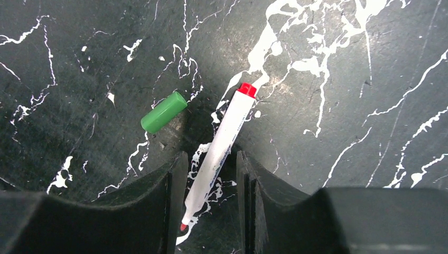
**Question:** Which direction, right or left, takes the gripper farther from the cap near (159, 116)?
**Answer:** right

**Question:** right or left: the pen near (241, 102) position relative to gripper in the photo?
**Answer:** right

